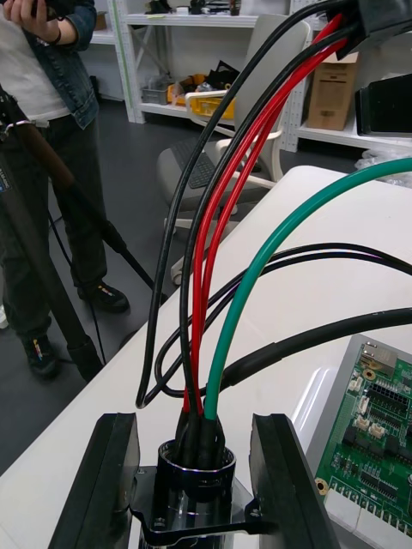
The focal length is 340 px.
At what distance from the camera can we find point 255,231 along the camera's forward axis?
2.221ft

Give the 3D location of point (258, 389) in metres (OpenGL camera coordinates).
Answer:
(0.072, -0.151, -0.433)

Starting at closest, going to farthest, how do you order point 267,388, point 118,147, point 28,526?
1. point 28,526
2. point 267,388
3. point 118,147

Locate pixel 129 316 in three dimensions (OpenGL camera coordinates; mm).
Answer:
(-335, -199, -1530)

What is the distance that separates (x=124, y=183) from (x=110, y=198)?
0.226m

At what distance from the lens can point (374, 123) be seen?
0.157m

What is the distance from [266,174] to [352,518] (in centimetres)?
128.2

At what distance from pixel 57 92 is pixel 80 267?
0.710 metres

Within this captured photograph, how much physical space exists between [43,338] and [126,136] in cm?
260.6

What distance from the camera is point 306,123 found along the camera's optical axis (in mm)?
2468

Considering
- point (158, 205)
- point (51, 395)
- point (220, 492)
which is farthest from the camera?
point (158, 205)

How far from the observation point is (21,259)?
0.959 meters

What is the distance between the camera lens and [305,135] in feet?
8.117

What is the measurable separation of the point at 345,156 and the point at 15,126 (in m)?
2.375

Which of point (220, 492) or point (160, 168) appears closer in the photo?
point (220, 492)

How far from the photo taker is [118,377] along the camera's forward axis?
1.488 feet

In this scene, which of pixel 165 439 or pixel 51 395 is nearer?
pixel 165 439

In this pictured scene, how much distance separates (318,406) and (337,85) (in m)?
2.392

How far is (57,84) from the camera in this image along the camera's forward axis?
922 millimetres

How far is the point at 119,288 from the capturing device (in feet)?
5.496

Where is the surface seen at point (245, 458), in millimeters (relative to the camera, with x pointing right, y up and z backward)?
(46, -204, -368)

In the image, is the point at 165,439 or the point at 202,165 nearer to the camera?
the point at 165,439

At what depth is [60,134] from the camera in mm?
1011
